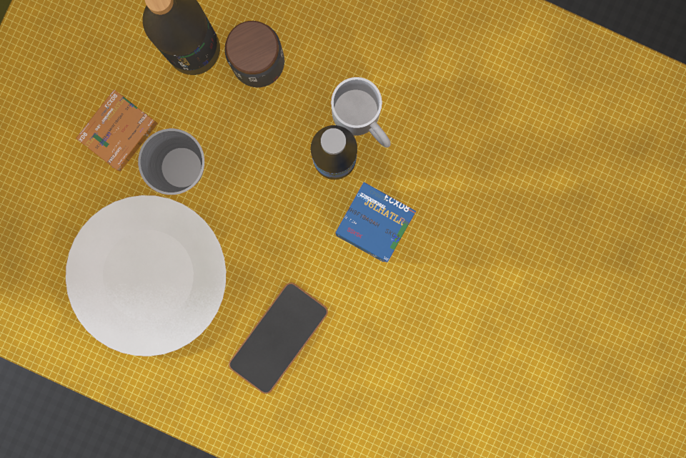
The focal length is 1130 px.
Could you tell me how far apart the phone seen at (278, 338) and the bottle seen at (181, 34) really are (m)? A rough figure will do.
0.4 m
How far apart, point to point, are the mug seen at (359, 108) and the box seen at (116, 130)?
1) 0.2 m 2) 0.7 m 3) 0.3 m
3
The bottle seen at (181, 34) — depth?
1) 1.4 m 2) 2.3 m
1
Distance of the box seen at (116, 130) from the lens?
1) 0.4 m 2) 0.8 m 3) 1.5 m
3
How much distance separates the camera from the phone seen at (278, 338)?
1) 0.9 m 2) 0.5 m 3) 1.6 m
3
